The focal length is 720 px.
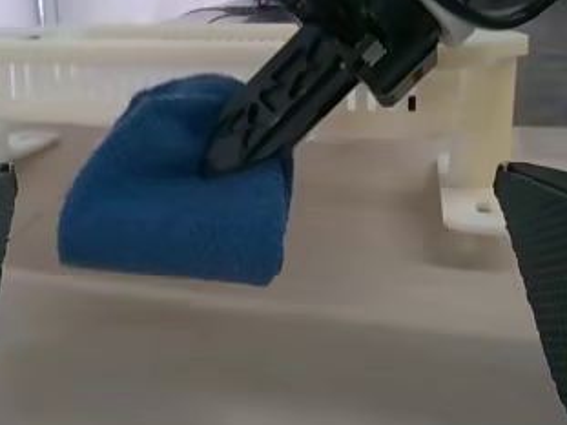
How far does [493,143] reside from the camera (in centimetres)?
44.1

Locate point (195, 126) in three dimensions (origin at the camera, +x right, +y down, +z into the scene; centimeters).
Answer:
(-3.5, -3.4, 28.4)

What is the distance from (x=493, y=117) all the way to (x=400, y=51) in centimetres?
18.0

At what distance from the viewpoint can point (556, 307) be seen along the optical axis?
93 millimetres

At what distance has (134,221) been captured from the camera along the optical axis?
0.262 metres

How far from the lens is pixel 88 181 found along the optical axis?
10.56 inches

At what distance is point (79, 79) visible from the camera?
448mm

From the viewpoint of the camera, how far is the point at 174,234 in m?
0.262

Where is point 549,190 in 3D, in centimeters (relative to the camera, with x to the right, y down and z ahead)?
(3.2, -0.3, 9.3)

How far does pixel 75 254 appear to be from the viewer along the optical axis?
0.265 metres

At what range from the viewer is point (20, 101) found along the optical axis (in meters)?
0.463

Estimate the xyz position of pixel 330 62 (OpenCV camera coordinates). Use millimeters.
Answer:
(18, -58, 276)

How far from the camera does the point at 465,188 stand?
45.2 centimetres
